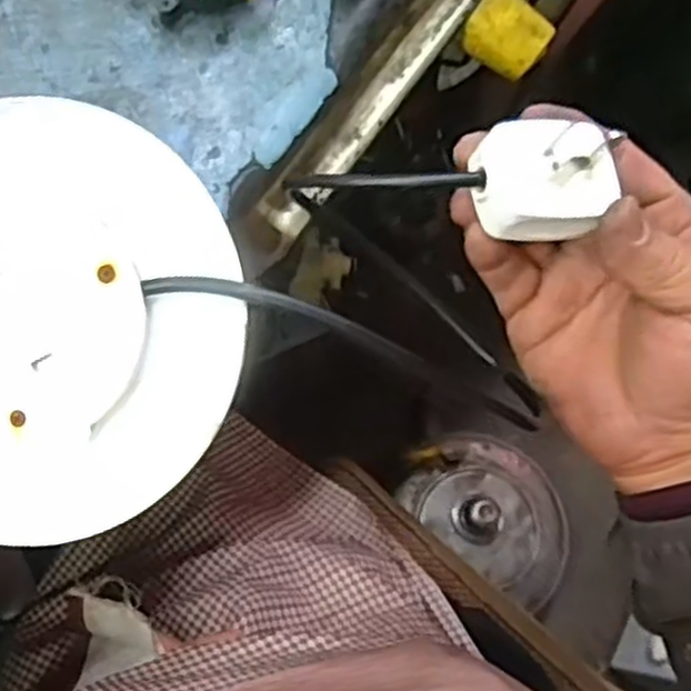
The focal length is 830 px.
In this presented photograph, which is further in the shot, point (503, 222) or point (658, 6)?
point (658, 6)

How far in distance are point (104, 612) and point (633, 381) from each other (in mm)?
279

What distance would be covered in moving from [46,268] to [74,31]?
0.410 ft

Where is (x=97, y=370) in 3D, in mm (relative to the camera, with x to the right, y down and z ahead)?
(-90, 9, 290)

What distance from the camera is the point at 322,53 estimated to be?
374 millimetres

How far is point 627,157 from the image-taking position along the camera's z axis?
0.375m

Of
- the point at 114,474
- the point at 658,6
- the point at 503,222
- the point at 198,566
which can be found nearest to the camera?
the point at 114,474

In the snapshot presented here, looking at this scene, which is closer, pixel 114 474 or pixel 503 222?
pixel 114 474

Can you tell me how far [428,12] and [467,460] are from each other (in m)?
0.683

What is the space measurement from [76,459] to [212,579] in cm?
24.7

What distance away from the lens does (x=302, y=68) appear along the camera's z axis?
370 mm

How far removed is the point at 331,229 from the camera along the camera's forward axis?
1207mm

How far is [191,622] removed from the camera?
47.2 cm

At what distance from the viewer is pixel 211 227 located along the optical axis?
292 mm

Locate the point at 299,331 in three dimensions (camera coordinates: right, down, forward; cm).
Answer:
(-6.8, -1.7, 112.4)

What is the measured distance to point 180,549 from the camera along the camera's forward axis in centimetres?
55.2

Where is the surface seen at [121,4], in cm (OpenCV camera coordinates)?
(-10.0, -14.9, 36.2)

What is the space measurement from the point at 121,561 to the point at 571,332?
334mm

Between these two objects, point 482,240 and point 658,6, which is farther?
point 658,6

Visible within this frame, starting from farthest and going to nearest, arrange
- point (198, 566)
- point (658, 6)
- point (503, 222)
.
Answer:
point (658, 6) → point (198, 566) → point (503, 222)

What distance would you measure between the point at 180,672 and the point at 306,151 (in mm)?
258

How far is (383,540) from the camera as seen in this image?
1.944ft

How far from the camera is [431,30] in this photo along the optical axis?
422 millimetres
